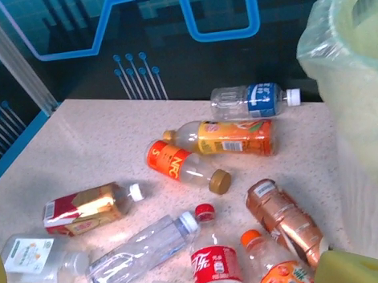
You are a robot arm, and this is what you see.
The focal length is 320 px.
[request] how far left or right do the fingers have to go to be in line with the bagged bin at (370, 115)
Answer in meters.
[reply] right: 0.133m
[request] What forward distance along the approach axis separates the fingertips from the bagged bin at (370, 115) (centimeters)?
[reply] 11.7cm
